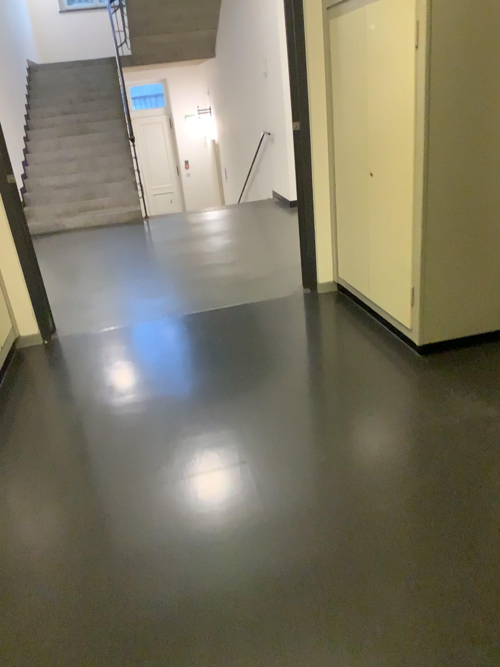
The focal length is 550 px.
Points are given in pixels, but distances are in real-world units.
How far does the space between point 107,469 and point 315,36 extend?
2.94 metres

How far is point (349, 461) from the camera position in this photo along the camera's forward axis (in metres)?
2.31

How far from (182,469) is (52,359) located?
5.30ft

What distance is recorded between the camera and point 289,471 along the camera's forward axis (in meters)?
2.29

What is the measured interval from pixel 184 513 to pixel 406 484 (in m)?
0.86

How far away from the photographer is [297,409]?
2.73 metres

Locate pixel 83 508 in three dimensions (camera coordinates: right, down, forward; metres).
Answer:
(-0.67, 0.73, 2.22)

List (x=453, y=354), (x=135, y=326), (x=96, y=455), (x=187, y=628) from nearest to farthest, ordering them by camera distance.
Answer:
(x=187, y=628)
(x=96, y=455)
(x=453, y=354)
(x=135, y=326)

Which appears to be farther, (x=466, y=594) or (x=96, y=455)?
(x=96, y=455)

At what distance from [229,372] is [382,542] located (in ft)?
4.84

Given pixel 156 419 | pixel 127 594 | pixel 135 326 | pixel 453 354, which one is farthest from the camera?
pixel 135 326

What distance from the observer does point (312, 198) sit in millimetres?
3936

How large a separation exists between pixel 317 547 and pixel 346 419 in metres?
0.80

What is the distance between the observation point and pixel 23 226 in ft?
12.2

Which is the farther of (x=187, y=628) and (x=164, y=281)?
(x=164, y=281)

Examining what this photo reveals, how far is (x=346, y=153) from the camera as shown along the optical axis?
137 inches

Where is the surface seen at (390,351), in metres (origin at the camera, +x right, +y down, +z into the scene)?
(0.82, 0.15, 3.21)

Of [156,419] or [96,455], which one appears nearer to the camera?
[96,455]

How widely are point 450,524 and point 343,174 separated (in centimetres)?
236

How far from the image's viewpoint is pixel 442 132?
101 inches

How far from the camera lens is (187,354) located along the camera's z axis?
11.3ft

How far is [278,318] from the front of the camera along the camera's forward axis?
12.6 feet

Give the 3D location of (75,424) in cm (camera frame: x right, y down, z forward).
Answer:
(-89, 50, 282)
